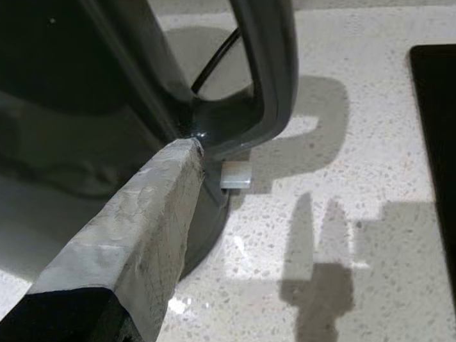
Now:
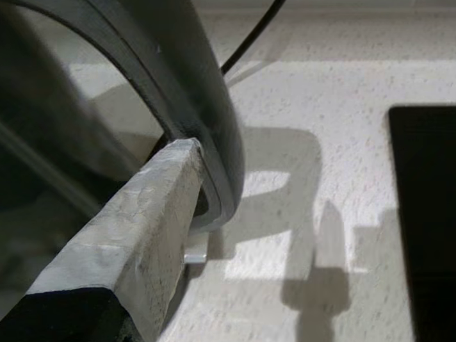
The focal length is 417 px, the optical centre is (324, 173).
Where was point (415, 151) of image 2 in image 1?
[437, 87]
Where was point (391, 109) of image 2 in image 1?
[412, 50]
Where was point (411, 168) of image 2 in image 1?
[434, 102]
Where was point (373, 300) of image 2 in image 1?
[405, 219]
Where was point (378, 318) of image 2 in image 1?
[410, 235]
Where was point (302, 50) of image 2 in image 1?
out of view
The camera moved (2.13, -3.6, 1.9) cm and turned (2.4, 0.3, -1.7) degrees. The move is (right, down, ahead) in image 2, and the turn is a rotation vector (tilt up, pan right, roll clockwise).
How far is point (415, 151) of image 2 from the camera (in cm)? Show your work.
Same point in image 1: (437, 87)
Lens distortion: small
With the camera's turn undone = (437, 87) rotated by (-2.4, -0.3, 1.7) degrees = (436, 108)
Parallax in y = 108 - 151 = -43 px
Pixels from centre = 108 - 173 = -65 px
Depth = (focal length * move down - pixels from centre * move ahead) / parallax = (417 * (-3.6) - (-65) * 1.9) / (-43) = (-1501.2 - (-123.5)) / (-43) = -1377.7 / (-43) = 32.0 cm
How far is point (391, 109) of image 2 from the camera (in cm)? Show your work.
Same point in image 1: (412, 50)
Lens distortion: small
With the camera's turn undone = (412, 50) rotated by (-2.4, -0.3, 1.7) degrees = (412, 71)
Parallax in y = 71 - 109 = -38 px
Pixels from centre = 71 - 173 = -102 px
Depth = (focal length * move down - pixels from centre * move ahead) / parallax = (417 * (-3.6) - (-102) * 1.9) / (-38) = (-1501.2 - (-193.8)) / (-38) = -1307.4 / (-38) = 34.4 cm
